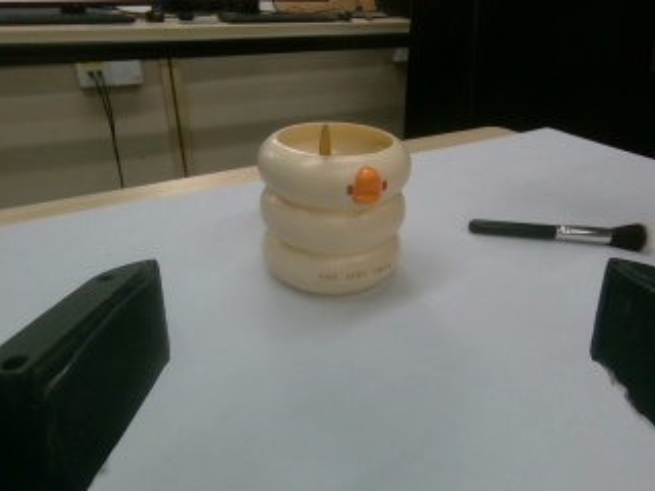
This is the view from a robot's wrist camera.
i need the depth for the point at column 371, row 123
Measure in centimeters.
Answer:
About 191.1 centimeters.
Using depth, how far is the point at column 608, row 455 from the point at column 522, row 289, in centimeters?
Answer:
~13.4 centimeters
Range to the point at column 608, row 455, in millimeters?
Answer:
Somewhere near 205 millimeters.
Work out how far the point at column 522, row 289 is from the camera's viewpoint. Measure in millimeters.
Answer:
321 millimeters.
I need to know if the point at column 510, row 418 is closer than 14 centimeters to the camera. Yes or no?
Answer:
no
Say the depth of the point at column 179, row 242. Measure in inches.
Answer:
Looks like 14.5 inches.
